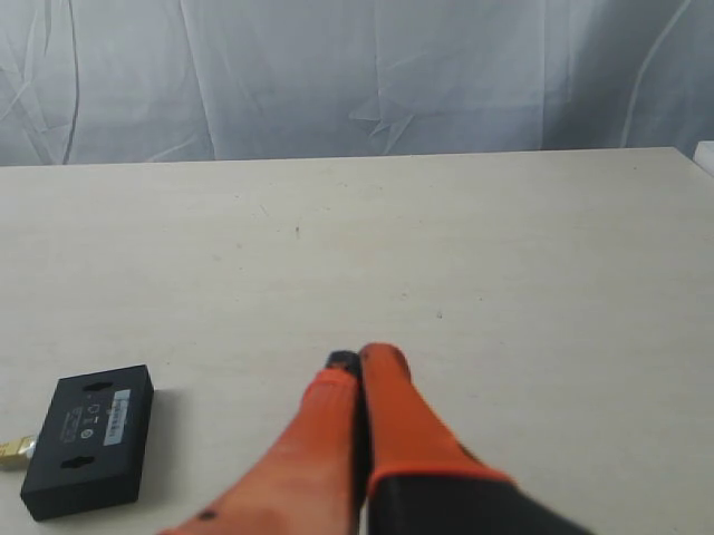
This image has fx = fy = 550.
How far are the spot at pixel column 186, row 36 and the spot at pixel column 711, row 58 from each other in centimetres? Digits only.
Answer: 70.4
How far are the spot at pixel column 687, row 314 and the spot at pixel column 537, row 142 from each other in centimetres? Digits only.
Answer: 42.5
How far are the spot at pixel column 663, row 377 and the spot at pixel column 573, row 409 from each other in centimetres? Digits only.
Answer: 7.6
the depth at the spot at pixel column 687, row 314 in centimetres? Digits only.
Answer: 43.8
